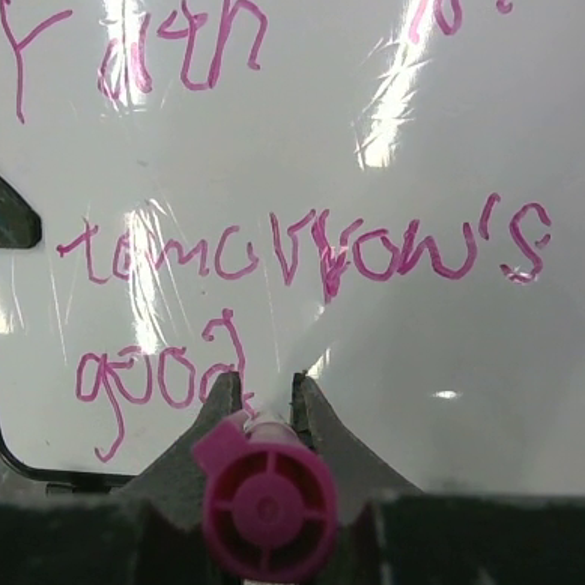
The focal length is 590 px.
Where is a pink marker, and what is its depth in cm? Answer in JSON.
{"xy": [286, 506], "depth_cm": 6.0}
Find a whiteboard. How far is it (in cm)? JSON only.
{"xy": [453, 187], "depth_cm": 18.1}
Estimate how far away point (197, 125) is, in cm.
19.8
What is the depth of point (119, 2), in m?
0.193
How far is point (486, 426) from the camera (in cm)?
19.1
